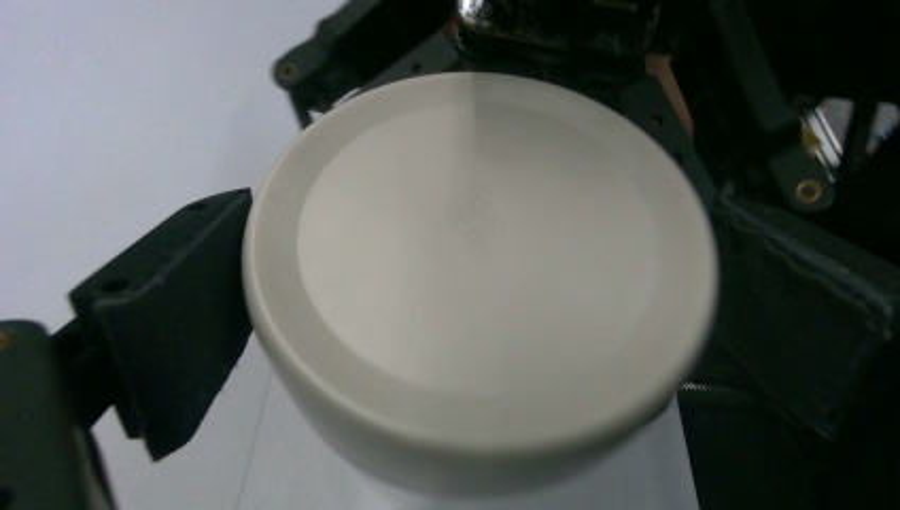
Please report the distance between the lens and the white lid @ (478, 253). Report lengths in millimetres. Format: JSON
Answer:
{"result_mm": 82}
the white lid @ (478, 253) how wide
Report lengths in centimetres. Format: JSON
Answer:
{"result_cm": 7.9}
